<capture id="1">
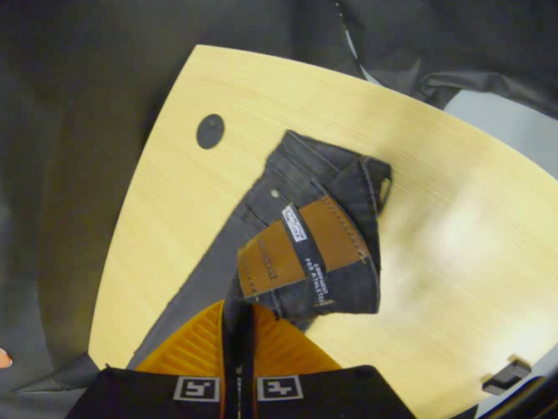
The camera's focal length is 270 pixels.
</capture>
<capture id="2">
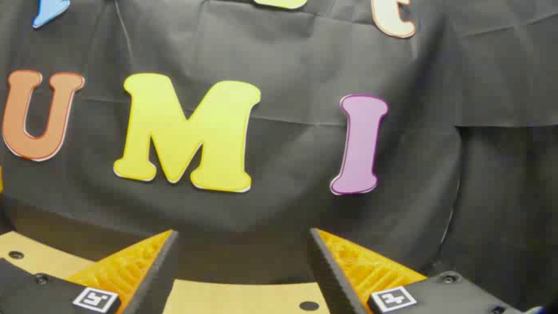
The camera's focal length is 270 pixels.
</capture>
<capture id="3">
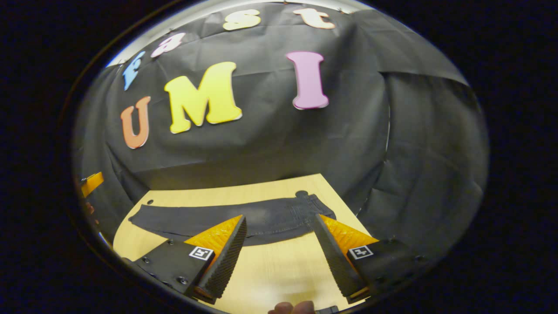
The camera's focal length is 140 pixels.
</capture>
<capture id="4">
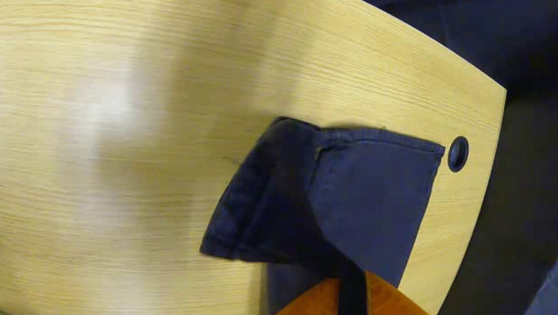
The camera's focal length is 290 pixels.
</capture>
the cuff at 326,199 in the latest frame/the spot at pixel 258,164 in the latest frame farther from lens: the cuff at 326,199 in the latest frame
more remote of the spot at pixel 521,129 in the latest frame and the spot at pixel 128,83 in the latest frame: the spot at pixel 521,129 in the latest frame
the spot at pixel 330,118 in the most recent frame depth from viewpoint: 0.259 m
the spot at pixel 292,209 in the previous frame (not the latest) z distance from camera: 0.462 m
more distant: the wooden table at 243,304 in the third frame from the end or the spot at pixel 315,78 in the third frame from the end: the spot at pixel 315,78 in the third frame from the end
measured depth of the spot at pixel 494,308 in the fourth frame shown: 0.332 m
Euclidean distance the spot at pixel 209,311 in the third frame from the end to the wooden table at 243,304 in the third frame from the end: 0.095 m
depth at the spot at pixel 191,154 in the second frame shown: 0.624 m
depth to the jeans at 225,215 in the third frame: 0.450 m
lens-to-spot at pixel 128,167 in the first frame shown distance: 0.437 m
